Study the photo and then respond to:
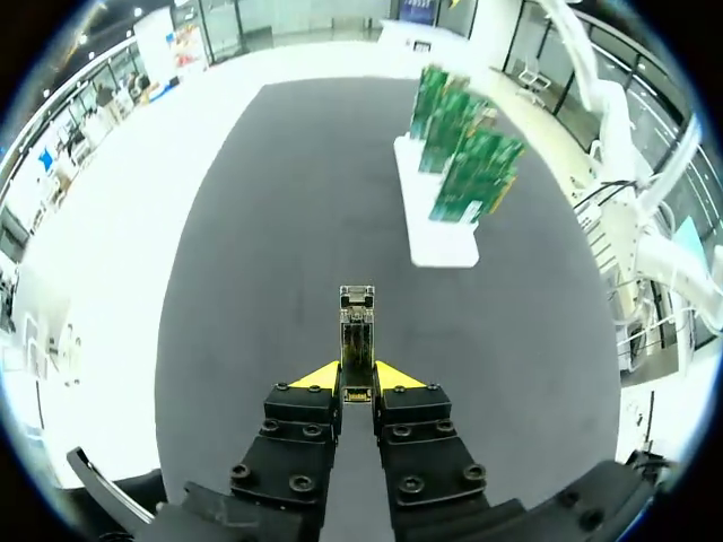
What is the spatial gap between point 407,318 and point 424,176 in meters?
0.204

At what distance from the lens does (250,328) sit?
0.218 m

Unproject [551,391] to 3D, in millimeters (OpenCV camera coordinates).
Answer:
(226, 140, 193)

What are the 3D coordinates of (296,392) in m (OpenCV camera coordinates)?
(-0.026, 0.045, 0.080)

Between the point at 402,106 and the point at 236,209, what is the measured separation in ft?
1.321

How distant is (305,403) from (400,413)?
33 mm

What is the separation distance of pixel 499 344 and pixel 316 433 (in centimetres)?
22.7

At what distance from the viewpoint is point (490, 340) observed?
0.222 m

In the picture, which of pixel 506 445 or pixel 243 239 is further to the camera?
pixel 243 239

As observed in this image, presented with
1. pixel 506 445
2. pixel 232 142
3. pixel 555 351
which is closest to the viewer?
pixel 506 445

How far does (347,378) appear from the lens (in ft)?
0.356

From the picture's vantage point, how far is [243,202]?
286 mm

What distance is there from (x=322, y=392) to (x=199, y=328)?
212 millimetres

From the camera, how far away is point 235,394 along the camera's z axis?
18.8cm

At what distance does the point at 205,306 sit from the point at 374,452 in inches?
9.16

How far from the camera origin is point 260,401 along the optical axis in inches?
7.40

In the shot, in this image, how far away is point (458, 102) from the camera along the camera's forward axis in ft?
0.571

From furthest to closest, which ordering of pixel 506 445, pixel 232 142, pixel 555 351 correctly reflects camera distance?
pixel 232 142 → pixel 555 351 → pixel 506 445

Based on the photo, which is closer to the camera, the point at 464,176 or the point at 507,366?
the point at 464,176

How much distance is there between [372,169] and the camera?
12.50 inches

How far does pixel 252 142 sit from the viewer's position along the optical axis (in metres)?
0.347

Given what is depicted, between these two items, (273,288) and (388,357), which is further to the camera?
(273,288)

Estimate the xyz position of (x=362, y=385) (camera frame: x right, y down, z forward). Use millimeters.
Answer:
(-1, 54, 107)
